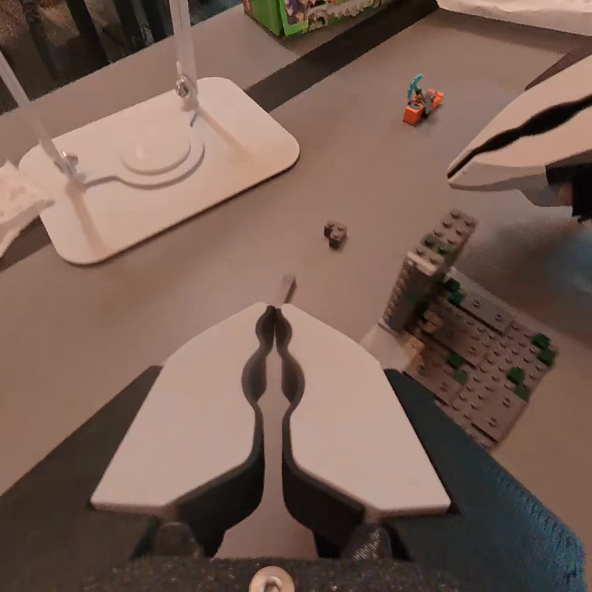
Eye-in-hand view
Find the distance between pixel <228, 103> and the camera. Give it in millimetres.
about 393 millimeters

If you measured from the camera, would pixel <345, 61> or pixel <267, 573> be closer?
pixel <267, 573>

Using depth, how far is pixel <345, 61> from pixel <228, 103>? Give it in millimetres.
about 141 millimeters

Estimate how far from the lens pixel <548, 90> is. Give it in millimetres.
about 230 millimeters

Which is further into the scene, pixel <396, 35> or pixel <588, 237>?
pixel <396, 35>

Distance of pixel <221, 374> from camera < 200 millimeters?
yes

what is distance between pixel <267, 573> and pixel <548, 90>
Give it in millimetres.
about 277 millimeters

